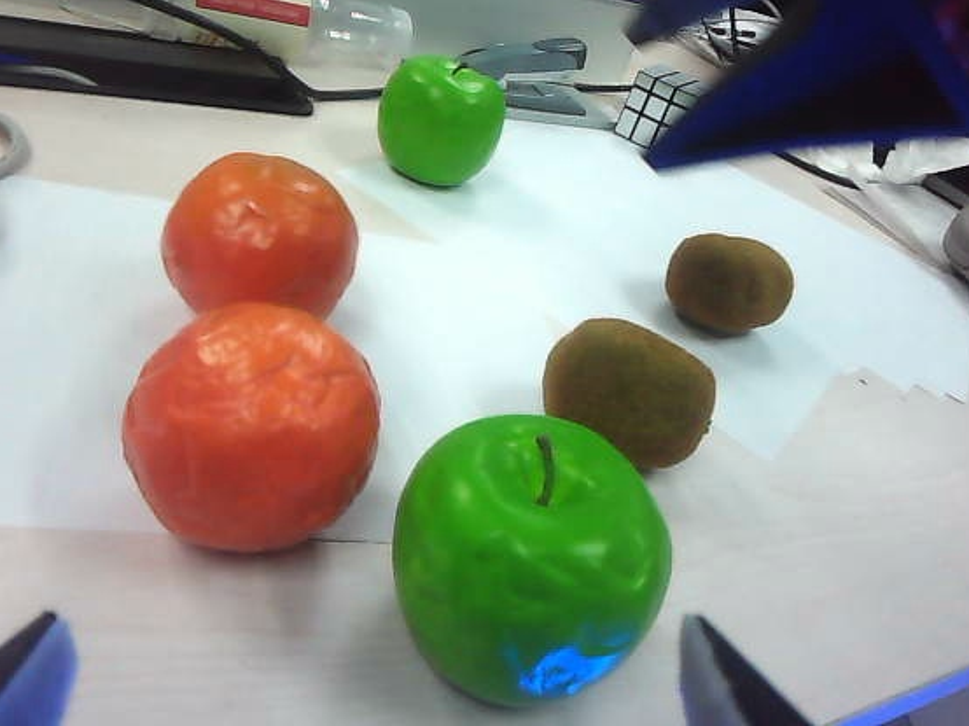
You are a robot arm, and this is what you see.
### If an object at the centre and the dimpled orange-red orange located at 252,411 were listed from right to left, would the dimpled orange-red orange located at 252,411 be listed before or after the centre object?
after

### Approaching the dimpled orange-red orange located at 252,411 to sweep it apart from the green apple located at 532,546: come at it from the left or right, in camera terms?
right

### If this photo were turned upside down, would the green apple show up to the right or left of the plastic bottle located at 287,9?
left

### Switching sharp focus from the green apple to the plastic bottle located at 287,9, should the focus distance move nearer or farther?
farther

